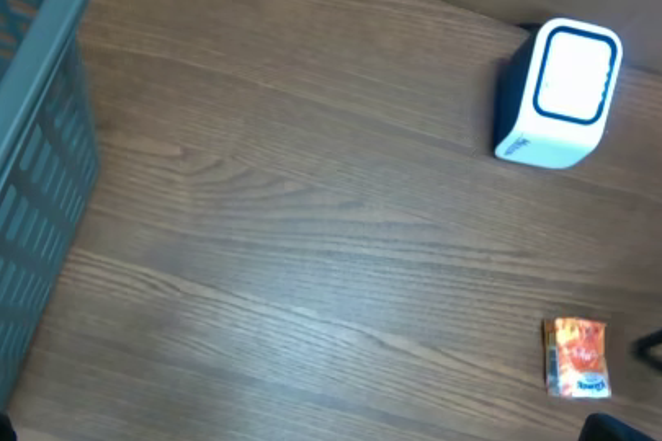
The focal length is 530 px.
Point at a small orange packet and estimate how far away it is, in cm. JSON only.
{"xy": [572, 335], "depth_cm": 51.0}
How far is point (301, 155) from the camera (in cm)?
53.6
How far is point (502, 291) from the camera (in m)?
0.540
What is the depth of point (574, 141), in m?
0.513
